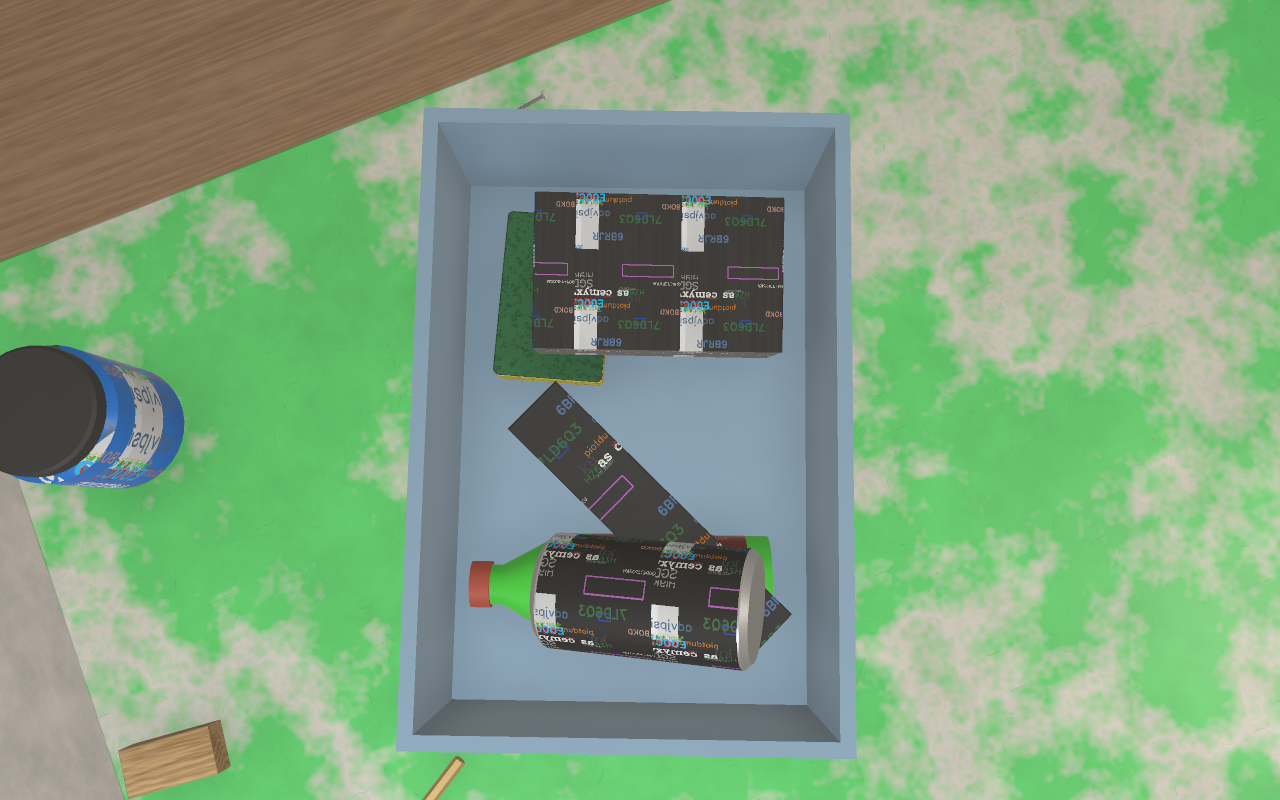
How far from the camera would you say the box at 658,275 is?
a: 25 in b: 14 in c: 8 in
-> a
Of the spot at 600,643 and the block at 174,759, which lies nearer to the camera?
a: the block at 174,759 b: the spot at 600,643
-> b
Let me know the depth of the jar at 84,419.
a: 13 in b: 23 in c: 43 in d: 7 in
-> b
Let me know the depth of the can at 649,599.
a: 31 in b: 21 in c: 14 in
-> b
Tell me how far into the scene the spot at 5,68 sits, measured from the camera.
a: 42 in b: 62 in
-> b
